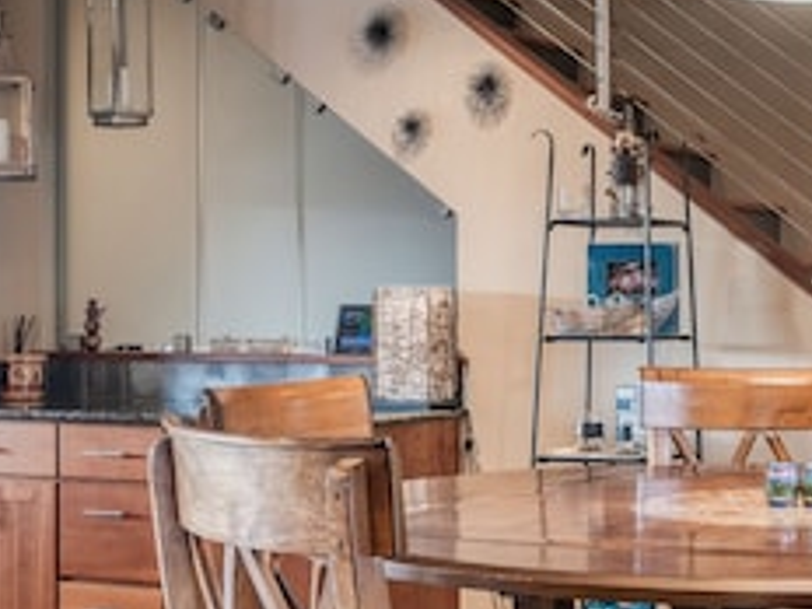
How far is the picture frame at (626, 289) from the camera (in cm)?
469.1
